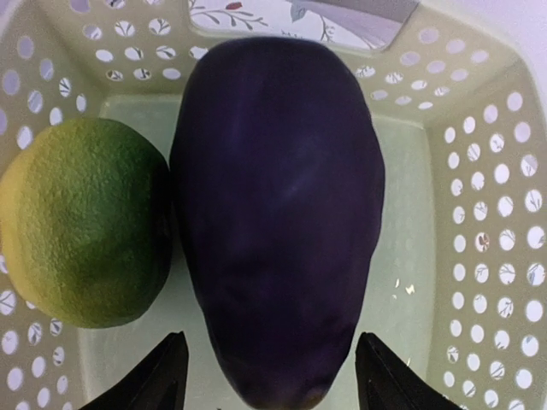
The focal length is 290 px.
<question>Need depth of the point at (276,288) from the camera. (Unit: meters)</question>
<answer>0.072 meters</answer>
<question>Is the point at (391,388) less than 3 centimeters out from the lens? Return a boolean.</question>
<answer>False</answer>
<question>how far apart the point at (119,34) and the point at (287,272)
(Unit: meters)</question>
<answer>0.110 meters</answer>
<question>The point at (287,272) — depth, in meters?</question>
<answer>0.072 meters</answer>
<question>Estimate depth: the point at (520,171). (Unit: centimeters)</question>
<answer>9.2 centimeters</answer>
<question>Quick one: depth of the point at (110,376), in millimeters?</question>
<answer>113 millimeters</answer>
